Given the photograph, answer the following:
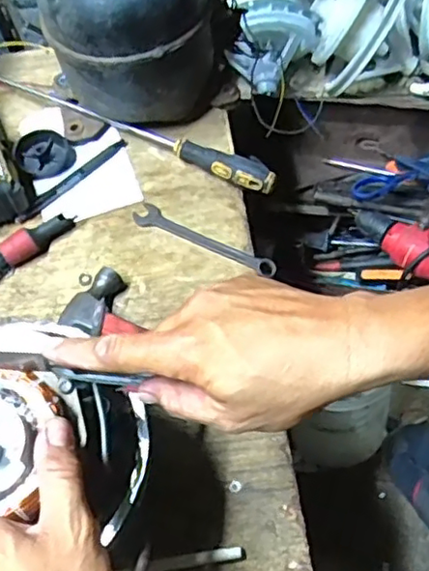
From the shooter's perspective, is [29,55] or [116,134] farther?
[29,55]

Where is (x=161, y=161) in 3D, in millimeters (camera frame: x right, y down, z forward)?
(-55, -129, 663)

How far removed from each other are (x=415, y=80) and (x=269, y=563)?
665 millimetres

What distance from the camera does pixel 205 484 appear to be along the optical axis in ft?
1.64

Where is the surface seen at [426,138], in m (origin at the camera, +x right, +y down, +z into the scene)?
(0.293, -0.202, 0.853)

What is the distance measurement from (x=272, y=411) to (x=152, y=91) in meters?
0.41

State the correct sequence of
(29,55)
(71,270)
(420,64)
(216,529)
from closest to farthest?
(216,529)
(71,270)
(29,55)
(420,64)

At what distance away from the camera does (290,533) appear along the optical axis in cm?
47.8

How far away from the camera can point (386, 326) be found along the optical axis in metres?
0.31

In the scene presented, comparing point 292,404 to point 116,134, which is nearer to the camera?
point 292,404

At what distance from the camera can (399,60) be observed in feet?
2.72

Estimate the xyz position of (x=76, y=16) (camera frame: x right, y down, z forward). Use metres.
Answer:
(-0.118, -0.231, 0.554)

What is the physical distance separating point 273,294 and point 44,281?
335 millimetres

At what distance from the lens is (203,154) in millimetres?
637

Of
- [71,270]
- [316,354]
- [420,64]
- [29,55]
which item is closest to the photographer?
[316,354]

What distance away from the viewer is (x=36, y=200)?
0.65 meters

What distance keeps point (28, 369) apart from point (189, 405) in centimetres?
10.5

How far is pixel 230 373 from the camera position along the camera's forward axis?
305mm

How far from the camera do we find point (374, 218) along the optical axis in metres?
0.80

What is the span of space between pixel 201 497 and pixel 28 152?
0.40 metres

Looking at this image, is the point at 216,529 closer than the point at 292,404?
No

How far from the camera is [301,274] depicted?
0.84 m

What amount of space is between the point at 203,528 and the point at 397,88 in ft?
2.21
